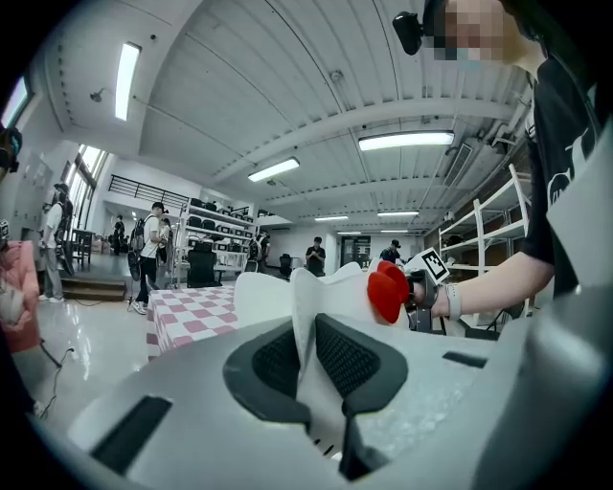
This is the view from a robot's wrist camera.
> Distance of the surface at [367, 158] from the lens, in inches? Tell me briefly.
Measured from the camera, the surface at [367, 158] is 95.6 inches away.
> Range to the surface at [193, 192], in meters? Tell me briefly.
The camera sees the surface at [193, 192] at a depth of 7.297 meters.
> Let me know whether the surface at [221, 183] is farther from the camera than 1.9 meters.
yep
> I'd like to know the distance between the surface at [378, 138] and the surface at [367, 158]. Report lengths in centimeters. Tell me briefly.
The surface at [367, 158] lies at a distance from the surface at [378, 138] of about 97.8 centimeters.
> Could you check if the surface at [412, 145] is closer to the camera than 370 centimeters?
yep
